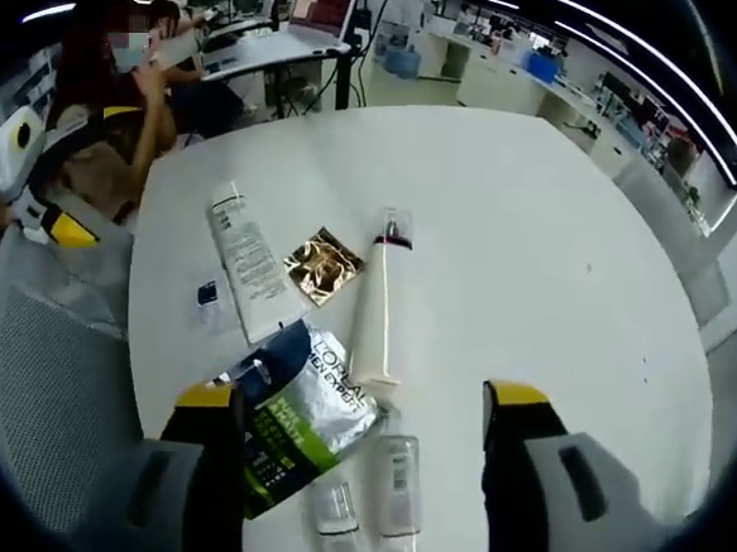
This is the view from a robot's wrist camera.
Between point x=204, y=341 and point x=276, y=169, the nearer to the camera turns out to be point x=204, y=341.
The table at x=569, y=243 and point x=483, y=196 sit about 16.3 cm from each other.
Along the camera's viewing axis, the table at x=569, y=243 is 32.6 cm out.
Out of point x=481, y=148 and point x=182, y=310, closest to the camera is point x=182, y=310.
